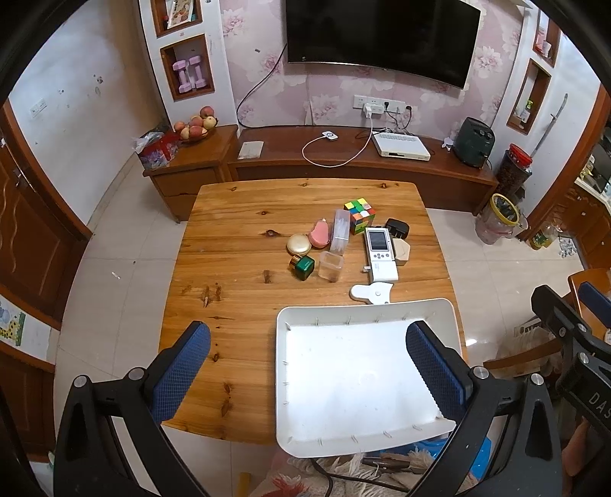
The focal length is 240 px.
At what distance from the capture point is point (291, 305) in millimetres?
442

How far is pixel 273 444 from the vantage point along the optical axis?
11.92 inches

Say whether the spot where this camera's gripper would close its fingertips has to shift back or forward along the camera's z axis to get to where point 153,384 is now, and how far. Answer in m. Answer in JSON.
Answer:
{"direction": "back", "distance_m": 0.070}

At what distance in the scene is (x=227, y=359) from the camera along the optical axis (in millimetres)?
384

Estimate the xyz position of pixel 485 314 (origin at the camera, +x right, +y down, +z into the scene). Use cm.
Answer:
(103.7, 33.7, 103.6)

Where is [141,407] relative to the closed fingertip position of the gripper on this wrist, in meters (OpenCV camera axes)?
(-0.052, 0.013, -0.082)

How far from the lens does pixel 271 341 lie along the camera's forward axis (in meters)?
0.405

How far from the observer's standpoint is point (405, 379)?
0.360 meters

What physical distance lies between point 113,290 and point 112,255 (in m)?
0.307

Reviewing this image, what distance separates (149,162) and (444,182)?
1662 mm

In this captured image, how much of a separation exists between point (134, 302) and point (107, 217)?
0.991 metres

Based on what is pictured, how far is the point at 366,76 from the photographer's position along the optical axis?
1011mm

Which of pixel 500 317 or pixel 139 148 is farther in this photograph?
pixel 500 317

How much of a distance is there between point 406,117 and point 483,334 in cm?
138.6

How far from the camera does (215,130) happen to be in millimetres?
1148

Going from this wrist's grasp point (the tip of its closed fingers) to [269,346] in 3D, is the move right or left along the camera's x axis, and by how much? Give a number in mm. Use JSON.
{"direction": "left", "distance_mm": 67}

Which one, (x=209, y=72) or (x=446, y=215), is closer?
(x=209, y=72)

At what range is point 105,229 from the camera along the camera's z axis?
1.386 m

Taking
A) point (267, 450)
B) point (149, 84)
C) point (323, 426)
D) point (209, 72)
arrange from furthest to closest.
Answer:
1. point (149, 84)
2. point (209, 72)
3. point (267, 450)
4. point (323, 426)

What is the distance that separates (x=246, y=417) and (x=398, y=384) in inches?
10.87

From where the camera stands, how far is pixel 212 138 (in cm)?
109.4

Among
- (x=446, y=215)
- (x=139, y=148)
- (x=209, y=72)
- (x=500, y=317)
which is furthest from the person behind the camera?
(x=446, y=215)

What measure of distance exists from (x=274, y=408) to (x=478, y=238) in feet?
5.338

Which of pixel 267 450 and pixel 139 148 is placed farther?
pixel 139 148

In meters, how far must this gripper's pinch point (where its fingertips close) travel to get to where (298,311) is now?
0.260

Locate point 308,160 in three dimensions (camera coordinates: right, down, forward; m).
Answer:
(0.011, -0.481, 1.125)

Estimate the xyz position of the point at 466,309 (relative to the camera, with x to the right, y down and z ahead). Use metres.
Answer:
(0.892, 0.297, 1.063)
